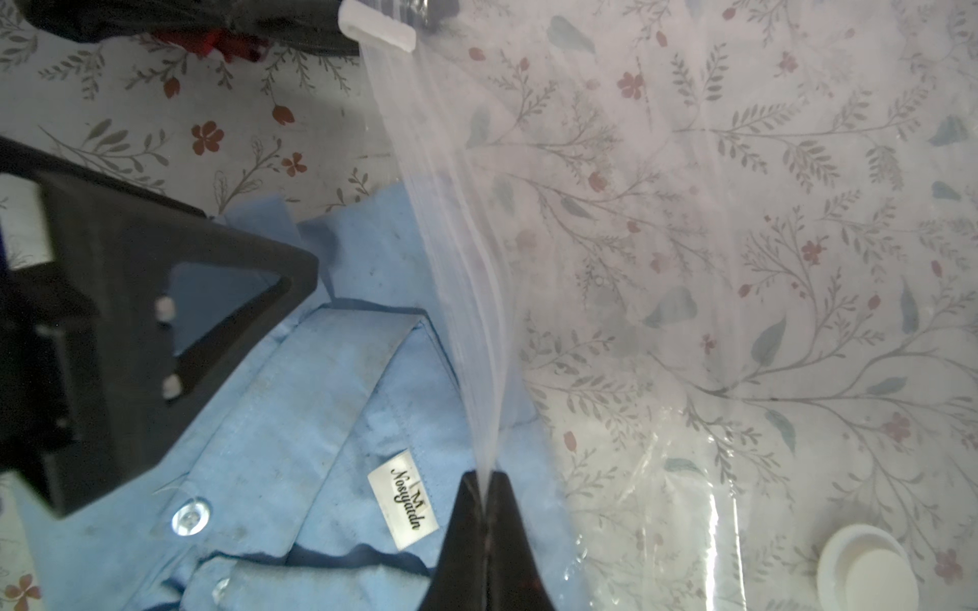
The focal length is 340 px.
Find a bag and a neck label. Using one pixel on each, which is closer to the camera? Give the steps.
Bag: at (687, 265), depth ≈ 19.9 cm
Neck label: at (405, 500), depth ≈ 15.4 cm
Depths: 15.4 < 19.9
Closer: neck label
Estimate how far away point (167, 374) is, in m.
0.082
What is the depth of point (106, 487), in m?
0.077
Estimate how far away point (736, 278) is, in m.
0.201
